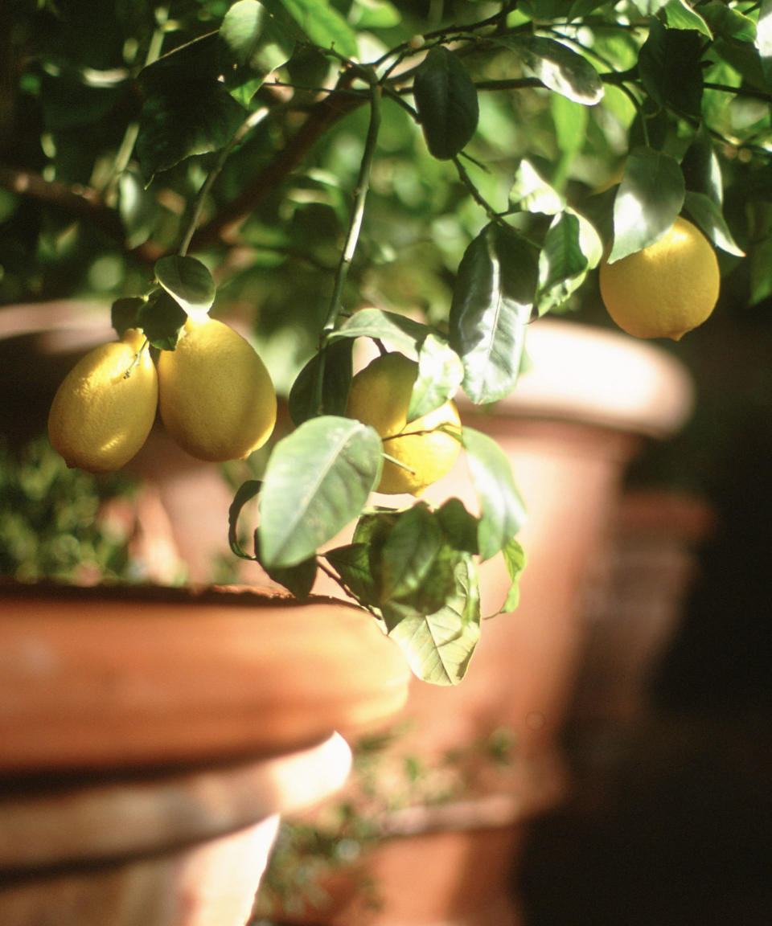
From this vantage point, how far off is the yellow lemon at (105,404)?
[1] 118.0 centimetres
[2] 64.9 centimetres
2

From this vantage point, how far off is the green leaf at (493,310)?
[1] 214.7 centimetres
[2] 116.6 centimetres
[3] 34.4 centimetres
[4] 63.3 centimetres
4

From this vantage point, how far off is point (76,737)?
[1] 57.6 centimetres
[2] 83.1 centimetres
1

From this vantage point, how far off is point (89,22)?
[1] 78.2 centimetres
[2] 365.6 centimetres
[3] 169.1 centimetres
1

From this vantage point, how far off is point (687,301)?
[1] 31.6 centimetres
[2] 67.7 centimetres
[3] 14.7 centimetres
2

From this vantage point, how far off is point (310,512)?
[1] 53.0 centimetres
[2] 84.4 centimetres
1

